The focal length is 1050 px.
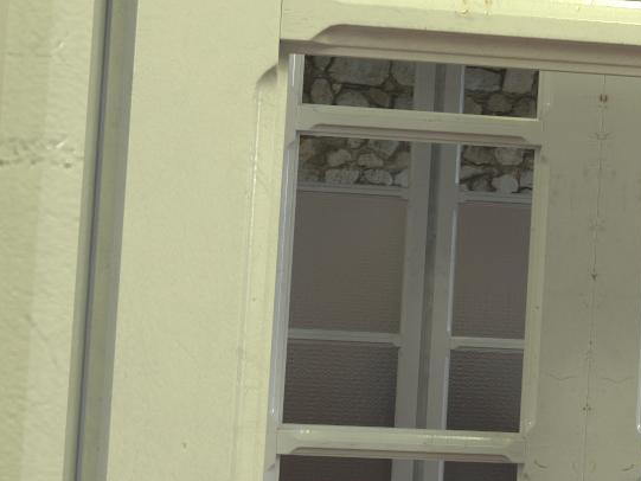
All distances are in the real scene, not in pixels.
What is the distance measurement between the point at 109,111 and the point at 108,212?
6 cm

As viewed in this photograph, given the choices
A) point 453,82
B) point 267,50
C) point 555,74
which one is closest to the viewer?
point 267,50

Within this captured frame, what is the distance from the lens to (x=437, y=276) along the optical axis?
2945mm

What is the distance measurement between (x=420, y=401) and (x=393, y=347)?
17cm

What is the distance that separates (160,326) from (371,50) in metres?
0.19

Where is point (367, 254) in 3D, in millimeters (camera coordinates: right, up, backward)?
(134, -38, -2956)

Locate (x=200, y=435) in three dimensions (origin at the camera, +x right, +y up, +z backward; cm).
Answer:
(-6, -10, -58)

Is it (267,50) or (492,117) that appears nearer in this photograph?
(267,50)

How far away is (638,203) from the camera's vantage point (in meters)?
1.42

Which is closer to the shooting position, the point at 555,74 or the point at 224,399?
the point at 224,399

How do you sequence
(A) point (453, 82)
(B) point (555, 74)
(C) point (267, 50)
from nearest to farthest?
(C) point (267, 50), (B) point (555, 74), (A) point (453, 82)

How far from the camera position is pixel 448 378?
297cm

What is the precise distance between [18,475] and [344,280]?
2.39m

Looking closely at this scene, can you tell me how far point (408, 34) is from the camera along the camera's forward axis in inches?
22.5

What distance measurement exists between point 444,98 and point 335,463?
42.0 inches

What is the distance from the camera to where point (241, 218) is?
1.87 feet

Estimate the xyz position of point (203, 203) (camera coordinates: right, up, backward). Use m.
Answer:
(-0.06, 0.02, -0.57)

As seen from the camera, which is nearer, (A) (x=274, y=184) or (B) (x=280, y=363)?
(A) (x=274, y=184)

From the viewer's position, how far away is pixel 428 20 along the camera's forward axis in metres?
0.57

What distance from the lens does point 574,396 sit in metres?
1.44

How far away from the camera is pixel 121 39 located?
59cm

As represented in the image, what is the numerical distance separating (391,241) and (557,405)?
60.5 inches

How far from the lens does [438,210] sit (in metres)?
2.94
